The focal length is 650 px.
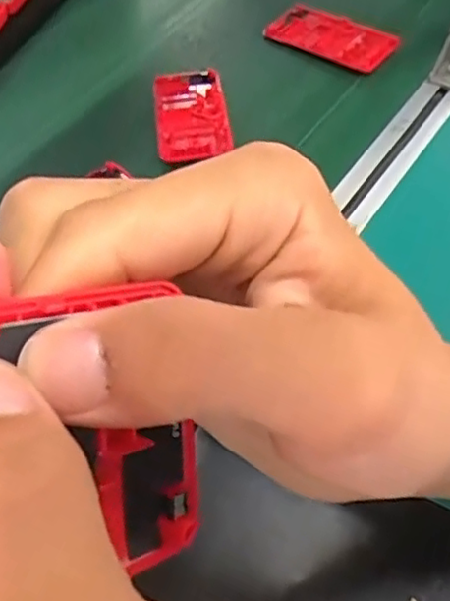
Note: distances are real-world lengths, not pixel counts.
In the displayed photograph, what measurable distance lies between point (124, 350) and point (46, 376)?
0.01 m

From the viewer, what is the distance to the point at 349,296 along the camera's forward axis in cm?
14.4

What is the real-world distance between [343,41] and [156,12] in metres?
0.29

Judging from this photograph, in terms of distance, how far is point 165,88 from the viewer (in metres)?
0.60

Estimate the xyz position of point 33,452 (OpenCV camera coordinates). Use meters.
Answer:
(-0.027, 0.021, 0.091)

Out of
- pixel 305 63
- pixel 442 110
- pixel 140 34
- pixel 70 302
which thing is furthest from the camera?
pixel 140 34

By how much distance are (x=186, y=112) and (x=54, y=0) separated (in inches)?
9.98

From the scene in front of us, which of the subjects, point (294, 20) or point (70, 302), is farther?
point (294, 20)

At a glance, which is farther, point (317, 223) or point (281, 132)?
point (281, 132)

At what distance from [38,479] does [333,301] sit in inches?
3.10

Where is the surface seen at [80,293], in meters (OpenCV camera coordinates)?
(-0.028, -0.001, 0.125)

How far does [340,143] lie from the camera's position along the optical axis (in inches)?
25.31

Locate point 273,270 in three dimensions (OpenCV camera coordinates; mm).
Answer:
(11, -7, 145)

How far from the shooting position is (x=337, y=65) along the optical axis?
60.5 centimetres

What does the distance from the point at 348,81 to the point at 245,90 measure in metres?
0.12

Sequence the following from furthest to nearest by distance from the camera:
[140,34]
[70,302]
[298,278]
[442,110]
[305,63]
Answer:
[140,34] → [305,63] → [442,110] → [298,278] → [70,302]

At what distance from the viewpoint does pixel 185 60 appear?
2.277 feet

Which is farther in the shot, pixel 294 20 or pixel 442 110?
pixel 294 20

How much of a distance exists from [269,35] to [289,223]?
56.1cm

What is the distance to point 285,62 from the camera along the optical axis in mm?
633

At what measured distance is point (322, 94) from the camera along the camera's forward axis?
625mm

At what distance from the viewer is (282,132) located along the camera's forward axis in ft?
2.18

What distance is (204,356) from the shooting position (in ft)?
0.36
